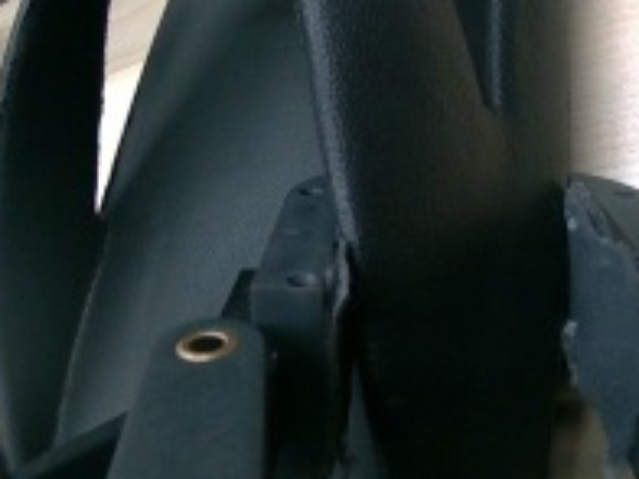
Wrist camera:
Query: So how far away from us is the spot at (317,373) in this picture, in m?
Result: Approx. 0.073 m.
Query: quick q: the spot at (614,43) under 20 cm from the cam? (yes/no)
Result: Yes.
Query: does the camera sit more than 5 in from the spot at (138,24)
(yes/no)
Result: Yes.
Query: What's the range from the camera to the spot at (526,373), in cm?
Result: Approx. 8.6 cm.
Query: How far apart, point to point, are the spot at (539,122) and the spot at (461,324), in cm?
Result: Approx. 3.3 cm.
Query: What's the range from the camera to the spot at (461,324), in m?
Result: Approx. 0.084 m.
